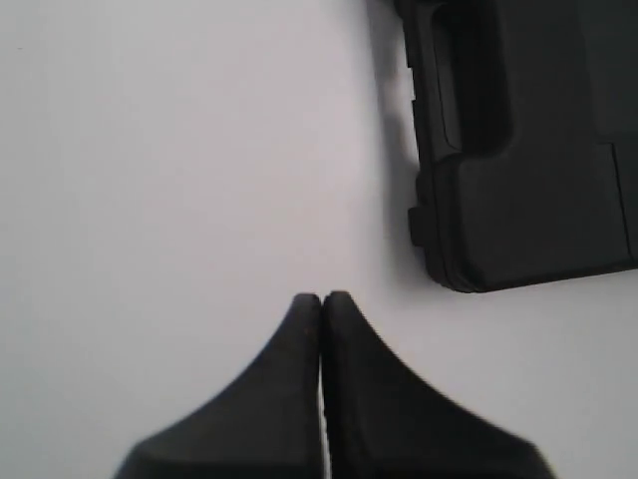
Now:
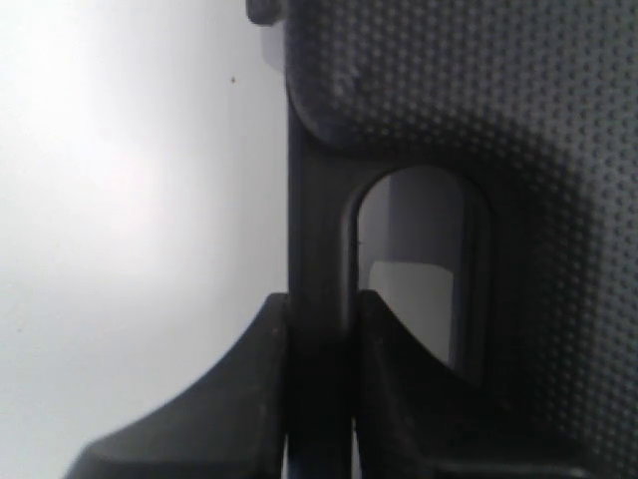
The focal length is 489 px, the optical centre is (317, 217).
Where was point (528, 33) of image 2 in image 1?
out of view
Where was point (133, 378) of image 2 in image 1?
out of view
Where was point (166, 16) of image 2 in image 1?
out of view
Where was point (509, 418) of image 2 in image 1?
on the gripper
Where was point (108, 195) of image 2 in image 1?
out of view
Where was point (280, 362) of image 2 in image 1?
on the gripper
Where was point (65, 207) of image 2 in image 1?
out of view
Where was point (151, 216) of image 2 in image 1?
out of view
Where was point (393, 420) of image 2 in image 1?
on the gripper
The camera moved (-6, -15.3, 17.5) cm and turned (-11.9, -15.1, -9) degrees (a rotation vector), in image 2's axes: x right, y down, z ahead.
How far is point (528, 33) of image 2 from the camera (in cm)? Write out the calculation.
Match in image 1: out of view, so can't triangulate
Depth ≈ 7.0 cm
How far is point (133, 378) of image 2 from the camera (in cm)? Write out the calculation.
Match in image 1: out of view, so can't triangulate
Depth ≈ 15.3 cm
